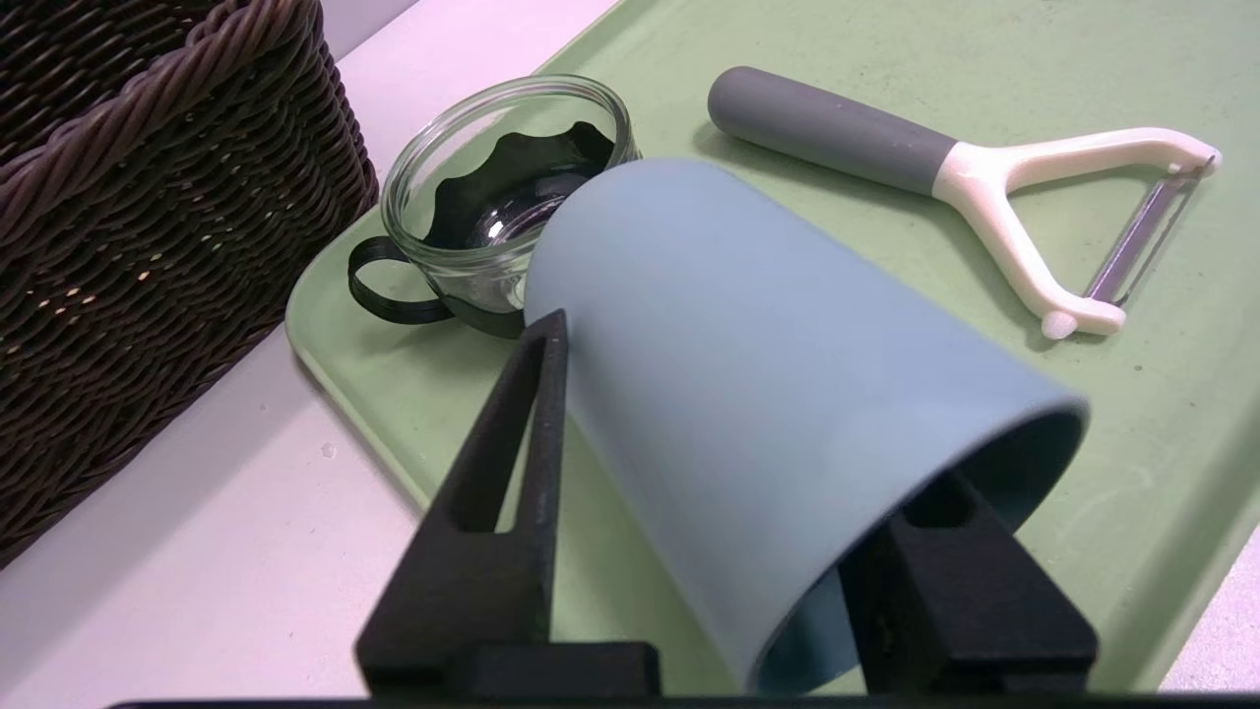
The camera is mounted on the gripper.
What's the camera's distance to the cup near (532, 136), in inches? It's roughly 8.1 in from the lens.
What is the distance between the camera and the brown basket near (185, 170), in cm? Somewhere near 18.4 cm.
